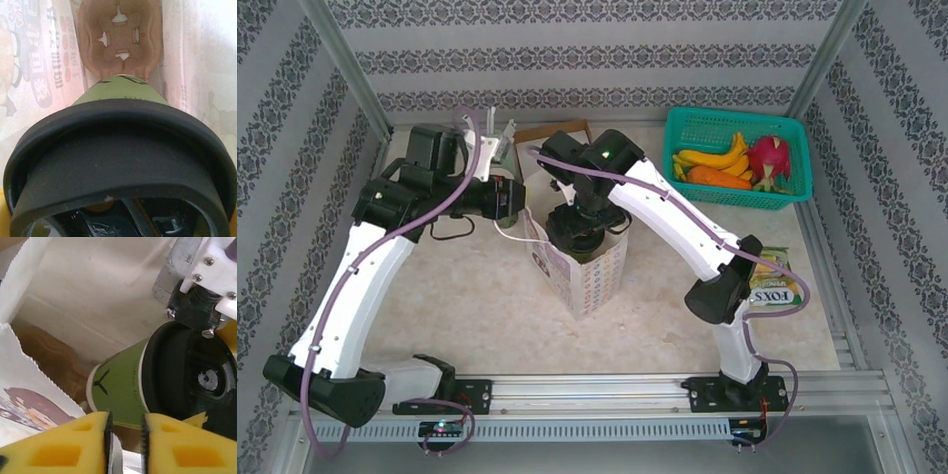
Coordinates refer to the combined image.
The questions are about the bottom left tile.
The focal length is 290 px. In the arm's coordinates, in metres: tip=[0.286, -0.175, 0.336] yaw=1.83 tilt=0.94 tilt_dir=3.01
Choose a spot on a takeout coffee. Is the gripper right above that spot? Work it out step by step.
Takeout coffee: pixel (119, 391)
Where the gripper would land: (7, 435)
Offset right in the image ≈ 0.051 m
Offset up in the image ≈ 0.030 m
Image right, in the arm's axes = (cos(yaw), sin(yaw)) = (cos(1.83), sin(1.83)) = (-0.256, 0.967)
Image up, in the arm's axes = (-sin(yaw), cos(yaw)) = (-0.967, -0.256)
Move = offset right * image right + offset up * image up = 0.051 * (-0.256, 0.967) + 0.030 * (-0.967, -0.256) = (-0.042, 0.042) m
Target = tip + move = (0.286, -0.175) + (-0.042, 0.042) = (0.244, -0.133) m
Length of the move = sqrt((-0.042)^2 + 0.042^2) = 0.059 m
Lined up (within 0.02 m)? 0.059 >= 0.02, so no
